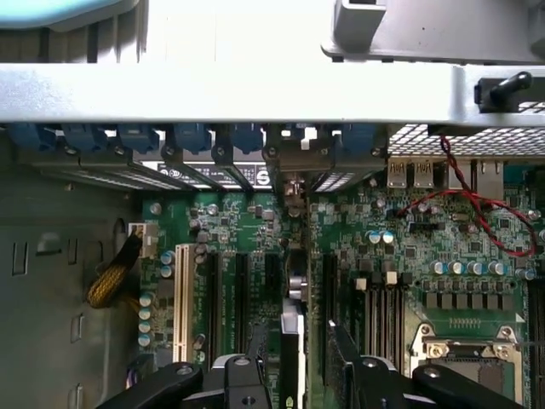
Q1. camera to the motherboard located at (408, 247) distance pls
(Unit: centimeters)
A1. About 23.7 centimeters

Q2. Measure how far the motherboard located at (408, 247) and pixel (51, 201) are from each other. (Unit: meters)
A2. About 0.220 meters

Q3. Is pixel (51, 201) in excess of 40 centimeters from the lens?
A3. Nope

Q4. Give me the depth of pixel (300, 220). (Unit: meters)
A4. About 0.241 meters

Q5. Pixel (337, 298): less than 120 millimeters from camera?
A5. Nope

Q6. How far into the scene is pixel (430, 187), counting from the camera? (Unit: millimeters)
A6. About 224 millimeters

